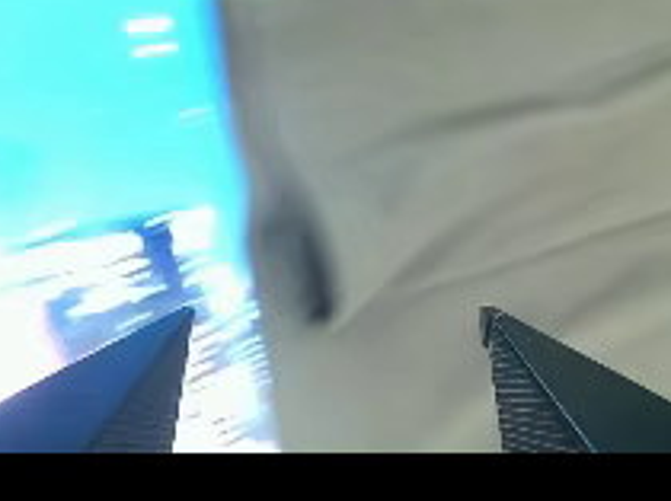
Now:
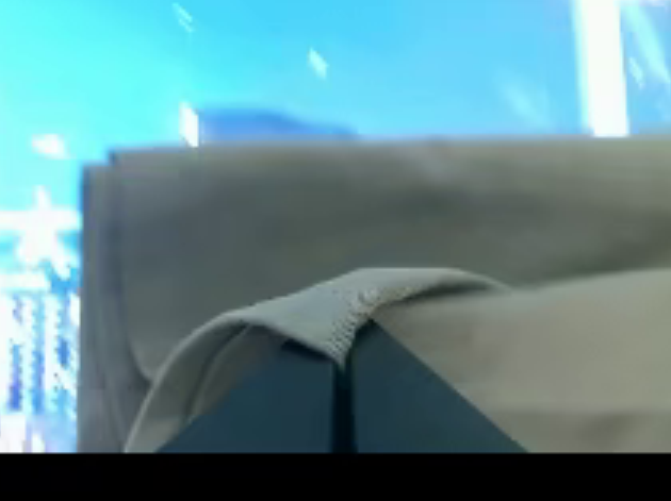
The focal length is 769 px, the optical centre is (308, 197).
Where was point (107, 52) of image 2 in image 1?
[148, 179]
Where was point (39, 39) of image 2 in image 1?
[93, 187]
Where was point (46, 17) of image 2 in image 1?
[93, 167]
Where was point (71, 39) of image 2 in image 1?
[118, 178]
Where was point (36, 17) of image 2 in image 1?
[85, 169]
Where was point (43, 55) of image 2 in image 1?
[99, 199]
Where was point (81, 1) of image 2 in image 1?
[117, 143]
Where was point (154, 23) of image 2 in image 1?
[180, 141]
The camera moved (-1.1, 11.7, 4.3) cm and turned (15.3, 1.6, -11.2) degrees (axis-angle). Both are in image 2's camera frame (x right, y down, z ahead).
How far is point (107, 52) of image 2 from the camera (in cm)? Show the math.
Match in image 1: (148, 179)
Lens distortion: small
Corrected for the turn = (148, 179) rotated by (-15.3, -1.6, 11.2) degrees = (108, 353)
Parallax in y = 353 - 52 = 301 px
Pixels from centre = 353 - 197 = 156 px
Depth = (focal length * move down - pixels from centre * move ahead) / parallax = (769 * 11.7 - 156 * 4.3) / 301 = (8997.3 - 670.8) / 301 = 8326.5 / 301 = 27.7 cm
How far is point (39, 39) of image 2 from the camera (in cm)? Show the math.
Match in image 1: (93, 187)
Lens distortion: small
Corrected for the turn = (93, 187) rotated by (-15.3, -1.6, 11.2) degrees = (50, 350)
Parallax in y = 350 - 39 = 311 px
Pixels from centre = 350 - 197 = 153 px
Depth = (focal length * move down - pixels from centre * move ahead) / parallax = (769 * 11.7 - 153 * 4.3) / 311 = (8997.3 - 657.9) / 311 = 8339.4 / 311 = 26.8 cm
